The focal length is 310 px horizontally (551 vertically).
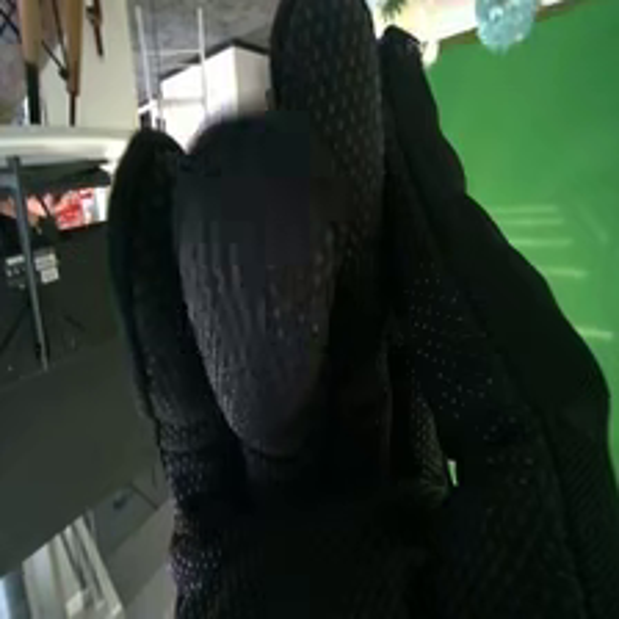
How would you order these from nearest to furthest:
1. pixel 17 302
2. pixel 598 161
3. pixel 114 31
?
pixel 17 302 → pixel 598 161 → pixel 114 31

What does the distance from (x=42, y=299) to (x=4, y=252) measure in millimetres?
76

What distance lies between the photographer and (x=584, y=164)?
3.187ft

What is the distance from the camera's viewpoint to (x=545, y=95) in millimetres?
1002

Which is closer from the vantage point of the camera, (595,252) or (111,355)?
(111,355)

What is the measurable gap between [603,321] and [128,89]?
2354 mm

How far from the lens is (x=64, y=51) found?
29.93 inches

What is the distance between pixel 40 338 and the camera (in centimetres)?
62.6

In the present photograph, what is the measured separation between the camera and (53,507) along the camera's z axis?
2.152 feet

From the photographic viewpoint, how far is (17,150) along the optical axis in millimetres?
513

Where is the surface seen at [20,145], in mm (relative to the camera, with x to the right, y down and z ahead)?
(-464, -145, 493)

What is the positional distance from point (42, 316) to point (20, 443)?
0.146 meters

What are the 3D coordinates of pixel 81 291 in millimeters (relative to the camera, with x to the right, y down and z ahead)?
(-517, -20, 692)

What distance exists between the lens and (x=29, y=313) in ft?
2.042

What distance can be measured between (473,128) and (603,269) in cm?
46.9

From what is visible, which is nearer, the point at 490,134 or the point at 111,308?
the point at 111,308

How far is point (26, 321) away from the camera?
620mm
